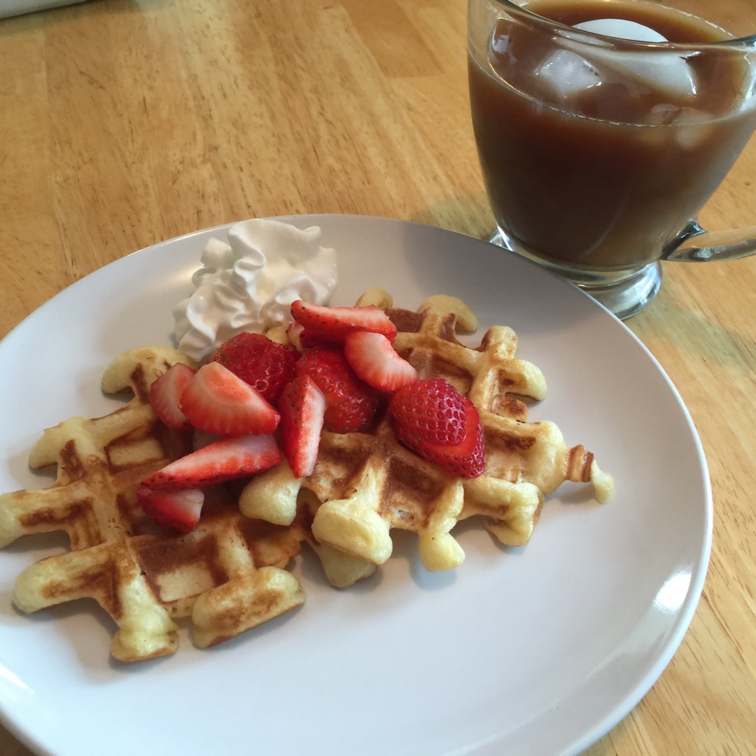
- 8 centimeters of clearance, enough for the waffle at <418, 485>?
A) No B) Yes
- A
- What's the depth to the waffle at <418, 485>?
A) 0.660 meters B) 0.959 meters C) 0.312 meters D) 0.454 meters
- C
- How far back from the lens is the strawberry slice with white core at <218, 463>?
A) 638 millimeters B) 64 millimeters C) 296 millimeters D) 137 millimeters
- C
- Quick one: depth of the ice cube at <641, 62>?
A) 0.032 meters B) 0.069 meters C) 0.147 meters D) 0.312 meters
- D
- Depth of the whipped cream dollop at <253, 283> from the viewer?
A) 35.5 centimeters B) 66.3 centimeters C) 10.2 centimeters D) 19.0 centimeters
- A
